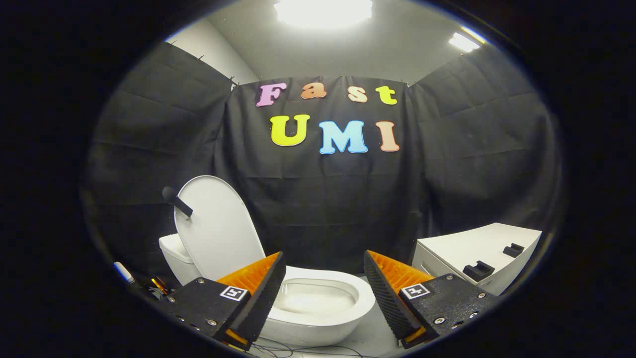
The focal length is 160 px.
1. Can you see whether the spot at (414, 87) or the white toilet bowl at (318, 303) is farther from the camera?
It would be the spot at (414, 87).
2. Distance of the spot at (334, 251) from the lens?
Roughly 119.3 centimetres from the viewpoint.
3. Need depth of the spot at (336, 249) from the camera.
Estimated at 119.3 centimetres.
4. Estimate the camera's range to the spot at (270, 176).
116.2 centimetres.
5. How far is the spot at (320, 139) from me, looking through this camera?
117.4 centimetres or so.
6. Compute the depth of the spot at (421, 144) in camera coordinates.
The camera is 114.6 centimetres from the spot at (421, 144).
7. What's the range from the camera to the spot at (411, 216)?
Approximately 116.5 centimetres.
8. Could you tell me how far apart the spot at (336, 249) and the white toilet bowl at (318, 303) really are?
Around 79.3 centimetres, point to point.
